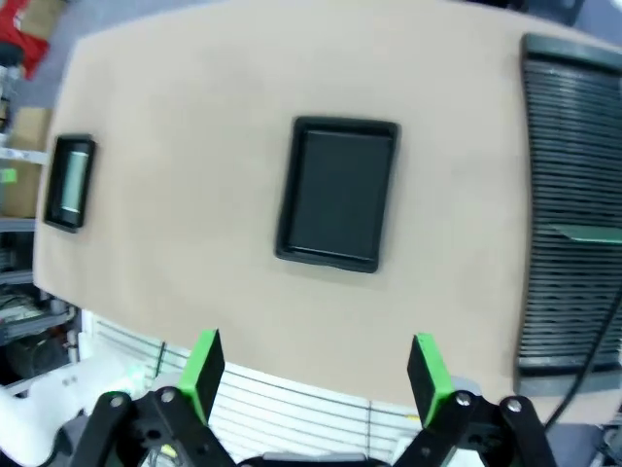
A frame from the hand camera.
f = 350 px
Tell me how far into the scene the rack seen at 573,146 sits, measured from the camera. ~35.9 centimeters
Distance of the standing board seen at 588,234 from the lens? ~35.3 centimeters
what is distance of the spot at pixel 36,396 to the camera ~50.7 centimeters
How much farther into the scene does the spot at pixel 55,333 lie than the spot at pixel 192,33? ~130.9 centimeters
What depth does the camera see the spot at pixel 464,365 at? ~42.7 centimeters
I wonder if the spot at pixel 441,348 is further away from the camera than the spot at pixel 380,445. No
